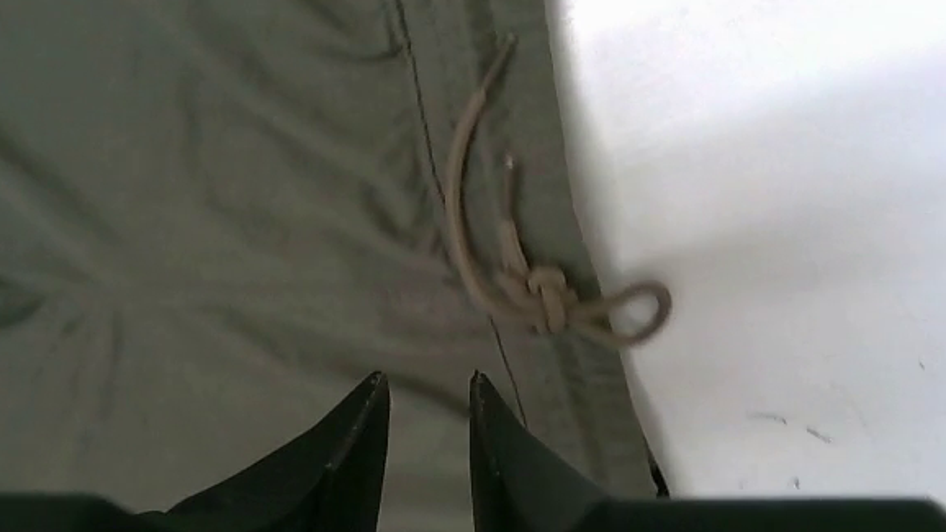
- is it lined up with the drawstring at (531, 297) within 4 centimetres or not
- No.
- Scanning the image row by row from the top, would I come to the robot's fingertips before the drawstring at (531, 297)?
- No.
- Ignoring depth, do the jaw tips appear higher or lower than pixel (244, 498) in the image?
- In the image, the jaw tips appear higher than pixel (244, 498).
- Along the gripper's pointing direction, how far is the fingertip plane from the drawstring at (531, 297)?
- 7.8 centimetres in the pointing direction.
